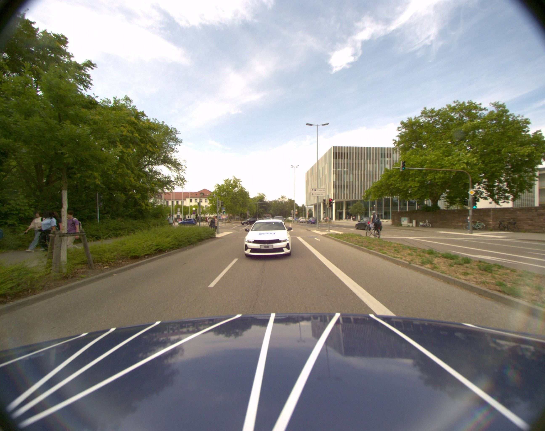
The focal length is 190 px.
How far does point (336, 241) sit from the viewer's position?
11.5 metres

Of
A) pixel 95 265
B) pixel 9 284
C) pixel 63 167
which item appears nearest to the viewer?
pixel 9 284

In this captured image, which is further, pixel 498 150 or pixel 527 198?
pixel 527 198

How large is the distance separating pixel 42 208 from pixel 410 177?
31662 millimetres

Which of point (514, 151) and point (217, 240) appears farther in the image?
point (514, 151)

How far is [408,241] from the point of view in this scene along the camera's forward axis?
39.4ft

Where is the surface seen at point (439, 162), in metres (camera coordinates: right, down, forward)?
(17.06, -5.62, 19.67)

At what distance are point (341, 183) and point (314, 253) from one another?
69.2 m

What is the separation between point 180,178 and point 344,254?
28676mm

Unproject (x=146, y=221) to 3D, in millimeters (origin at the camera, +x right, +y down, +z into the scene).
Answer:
(-11648, 308, 17564)

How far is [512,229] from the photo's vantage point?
17266 millimetres

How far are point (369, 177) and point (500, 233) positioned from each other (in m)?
59.5

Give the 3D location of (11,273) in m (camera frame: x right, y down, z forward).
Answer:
(-5.27, 1.11, 3.84)

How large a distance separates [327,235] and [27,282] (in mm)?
15194

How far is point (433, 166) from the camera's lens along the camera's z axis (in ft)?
66.2

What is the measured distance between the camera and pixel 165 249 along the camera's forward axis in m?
8.31

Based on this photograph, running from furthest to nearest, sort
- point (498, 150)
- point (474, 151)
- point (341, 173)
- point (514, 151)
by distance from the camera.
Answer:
1. point (341, 173)
2. point (474, 151)
3. point (498, 150)
4. point (514, 151)

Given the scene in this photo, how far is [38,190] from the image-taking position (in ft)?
43.6

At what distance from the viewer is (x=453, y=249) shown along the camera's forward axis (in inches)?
371

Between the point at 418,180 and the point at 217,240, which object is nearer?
the point at 217,240

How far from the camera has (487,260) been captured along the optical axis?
22.8 ft

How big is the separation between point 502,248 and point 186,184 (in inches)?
1325

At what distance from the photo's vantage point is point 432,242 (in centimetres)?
1157
